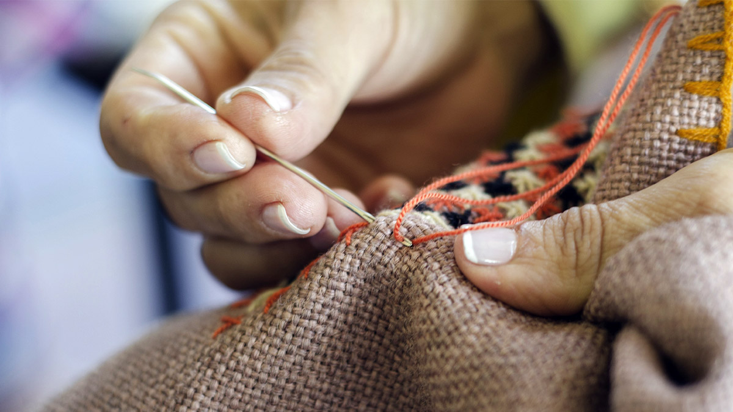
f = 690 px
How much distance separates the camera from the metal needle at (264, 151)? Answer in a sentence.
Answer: The depth of the metal needle at (264, 151) is 4.1 in.
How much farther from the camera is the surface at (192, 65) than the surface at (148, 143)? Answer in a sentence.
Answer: How much farther the surface at (192, 65) is than the surface at (148, 143) from the camera: 1.1 in.
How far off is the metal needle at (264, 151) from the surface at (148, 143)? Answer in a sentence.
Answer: The real-world distance between the surface at (148, 143) and the metal needle at (264, 151) is approximately 0.7 in.
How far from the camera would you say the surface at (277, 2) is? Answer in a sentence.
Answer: The range from the camera to the surface at (277, 2) is 5.7 in.
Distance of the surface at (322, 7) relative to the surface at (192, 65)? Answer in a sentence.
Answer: The surface at (322, 7) lies at a distance from the surface at (192, 65) of about 1.2 in.
